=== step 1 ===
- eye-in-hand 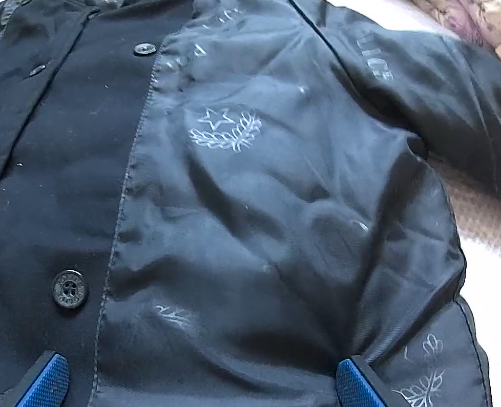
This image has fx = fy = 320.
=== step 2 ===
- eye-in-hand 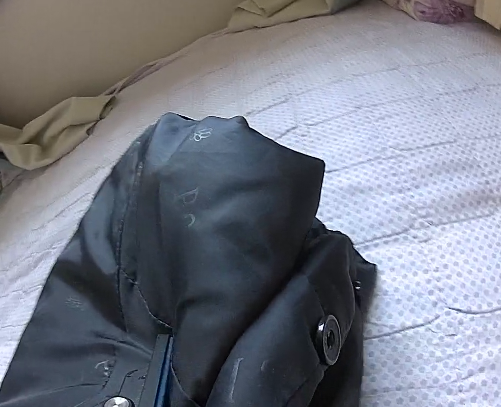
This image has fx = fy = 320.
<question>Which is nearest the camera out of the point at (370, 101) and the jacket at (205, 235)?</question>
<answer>the jacket at (205, 235)</answer>
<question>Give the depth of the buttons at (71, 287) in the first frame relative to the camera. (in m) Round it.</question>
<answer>approximately 0.09 m</answer>
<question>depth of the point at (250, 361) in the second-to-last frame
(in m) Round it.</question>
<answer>approximately 0.09 m</answer>
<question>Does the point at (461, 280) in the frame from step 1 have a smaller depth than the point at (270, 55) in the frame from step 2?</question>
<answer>yes</answer>
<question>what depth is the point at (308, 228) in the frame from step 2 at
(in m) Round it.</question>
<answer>approximately 0.10 m</answer>
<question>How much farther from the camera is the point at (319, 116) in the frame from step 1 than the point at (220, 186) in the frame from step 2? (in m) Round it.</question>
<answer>0.04 m</answer>
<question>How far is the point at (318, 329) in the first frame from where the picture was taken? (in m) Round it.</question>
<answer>approximately 0.09 m</answer>
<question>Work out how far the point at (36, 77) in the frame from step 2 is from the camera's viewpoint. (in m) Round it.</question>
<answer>approximately 0.74 m</answer>
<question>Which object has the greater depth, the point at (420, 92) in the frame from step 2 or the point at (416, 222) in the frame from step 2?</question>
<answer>the point at (420, 92) in the frame from step 2</answer>
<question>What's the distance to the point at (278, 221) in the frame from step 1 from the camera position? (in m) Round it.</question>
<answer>approximately 0.10 m</answer>
